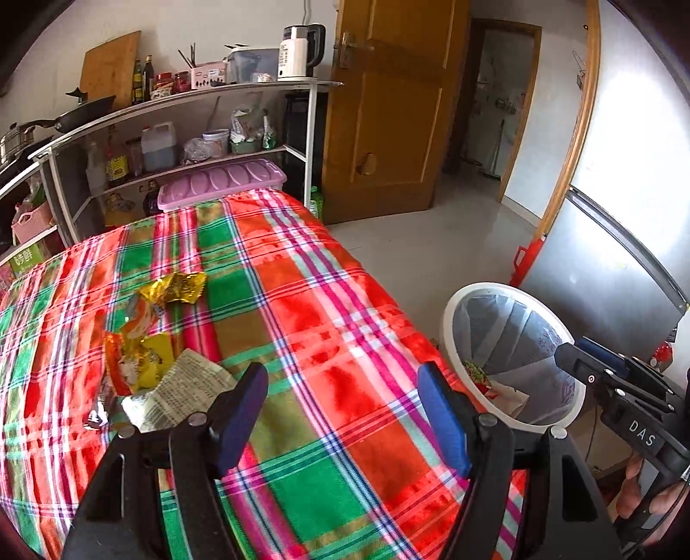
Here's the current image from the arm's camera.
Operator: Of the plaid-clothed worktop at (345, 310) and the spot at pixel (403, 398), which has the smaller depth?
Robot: The spot at pixel (403, 398) is closest.
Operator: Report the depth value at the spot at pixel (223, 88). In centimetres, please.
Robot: It's roughly 60.3 centimetres from the lens.
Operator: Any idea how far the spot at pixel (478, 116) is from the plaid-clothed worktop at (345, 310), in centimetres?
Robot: approx 333.5 centimetres
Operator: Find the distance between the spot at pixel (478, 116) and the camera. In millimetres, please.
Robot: About 2262 millimetres from the camera.
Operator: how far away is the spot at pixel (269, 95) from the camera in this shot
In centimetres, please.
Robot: 98.7 centimetres from the camera.
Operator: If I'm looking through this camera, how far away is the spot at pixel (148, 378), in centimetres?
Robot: Somewhere near 14.9 centimetres.
